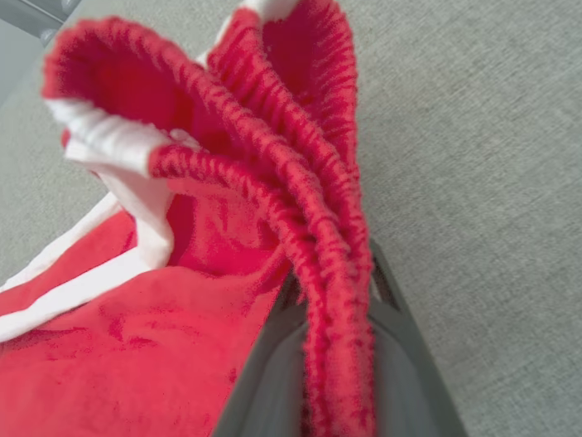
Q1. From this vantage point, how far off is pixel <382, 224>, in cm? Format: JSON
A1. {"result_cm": 17.0}

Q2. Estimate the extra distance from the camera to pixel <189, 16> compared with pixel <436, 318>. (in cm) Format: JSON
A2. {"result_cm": 12.4}

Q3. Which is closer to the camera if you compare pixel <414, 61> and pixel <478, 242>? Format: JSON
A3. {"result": "pixel <478, 242>"}

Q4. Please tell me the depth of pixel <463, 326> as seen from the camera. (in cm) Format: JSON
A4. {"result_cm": 14.4}

